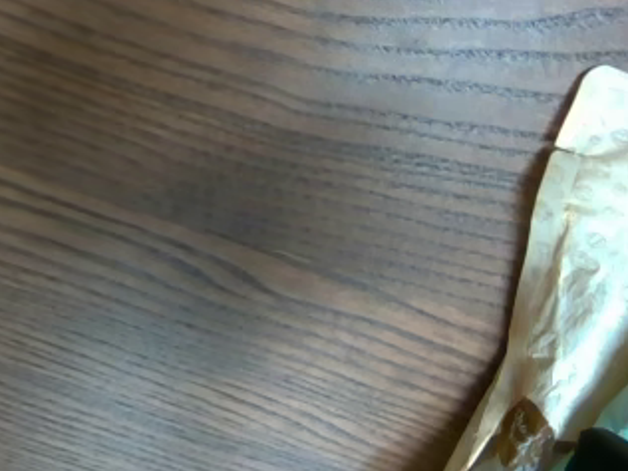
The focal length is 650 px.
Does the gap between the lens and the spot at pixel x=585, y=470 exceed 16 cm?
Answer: no
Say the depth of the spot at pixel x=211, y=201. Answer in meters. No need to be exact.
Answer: Measured from the camera, the spot at pixel x=211, y=201 is 0.21 m away.
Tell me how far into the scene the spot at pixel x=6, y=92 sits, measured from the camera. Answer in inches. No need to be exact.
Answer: Along the camera's viewing axis, the spot at pixel x=6, y=92 is 8 in out.
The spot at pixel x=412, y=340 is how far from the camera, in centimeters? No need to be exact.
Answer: Measured from the camera, the spot at pixel x=412, y=340 is 23 cm away.
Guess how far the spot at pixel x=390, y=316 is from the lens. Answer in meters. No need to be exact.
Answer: Along the camera's viewing axis, the spot at pixel x=390, y=316 is 0.22 m out.
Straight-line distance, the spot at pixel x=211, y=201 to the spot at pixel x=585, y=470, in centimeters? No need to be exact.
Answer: From the spot at pixel x=211, y=201 to the spot at pixel x=585, y=470 it is 14 cm.
